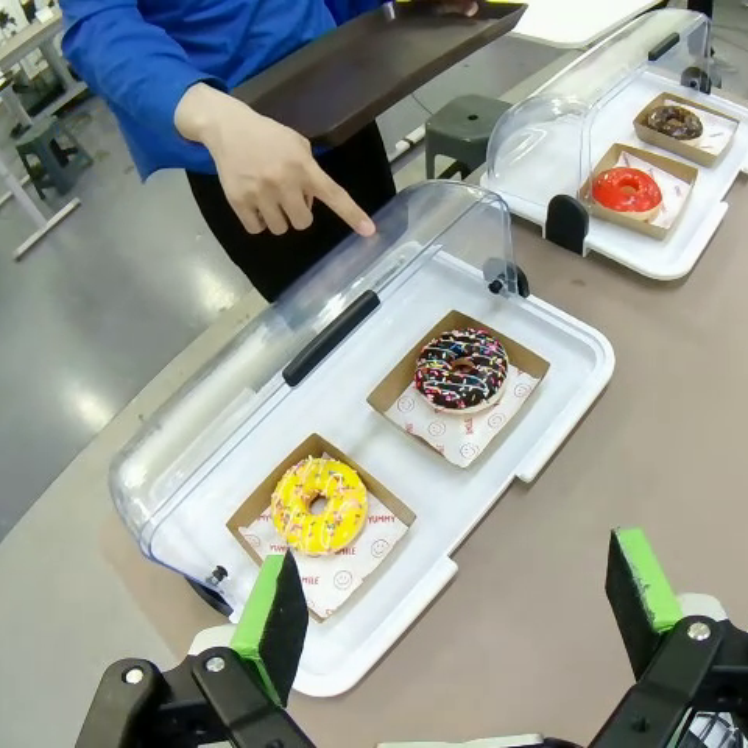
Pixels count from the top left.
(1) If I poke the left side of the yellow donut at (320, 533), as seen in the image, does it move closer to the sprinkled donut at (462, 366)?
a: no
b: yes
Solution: b
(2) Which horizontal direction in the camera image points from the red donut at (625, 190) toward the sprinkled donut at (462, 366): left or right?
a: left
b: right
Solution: a
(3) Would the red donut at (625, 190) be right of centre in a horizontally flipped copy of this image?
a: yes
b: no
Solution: b
